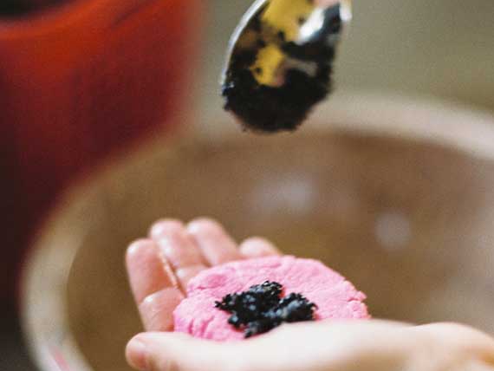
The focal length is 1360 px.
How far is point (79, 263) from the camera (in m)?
0.599
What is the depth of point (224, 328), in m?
0.410
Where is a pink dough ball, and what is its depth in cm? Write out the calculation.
Location: (256, 274)
Opposite edges: (179, 303), (360, 291)
Apparent size = √((360 - 179)² + (303 - 291)²) = 181 px
Physical size ≈ 5.6 cm
Distance from the camera = focal length · physical size / apparent size = 1360 · 5.6 / 181 = 42.1 cm
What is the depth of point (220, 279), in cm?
42.4
